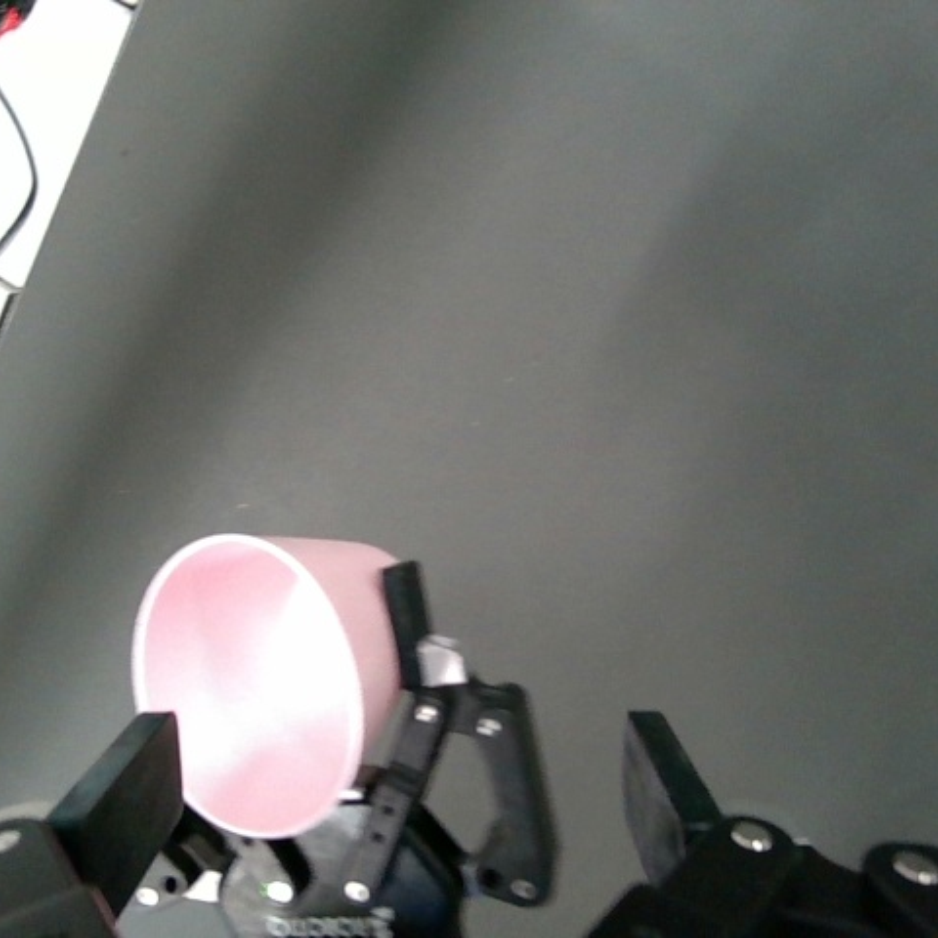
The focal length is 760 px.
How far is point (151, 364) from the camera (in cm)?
61.1
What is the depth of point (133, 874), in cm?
13.0
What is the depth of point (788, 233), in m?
0.52
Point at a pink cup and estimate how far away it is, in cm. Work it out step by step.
Pixel: (264, 634)
Edges: (135, 686), (397, 686)
Size in the image = 397 − 135 = 262 px
Physical size ≈ 8.2 cm
Depth = focal length × physical size ÷ size in the image = 760 × 8.2 ÷ 262 = 23.8 cm
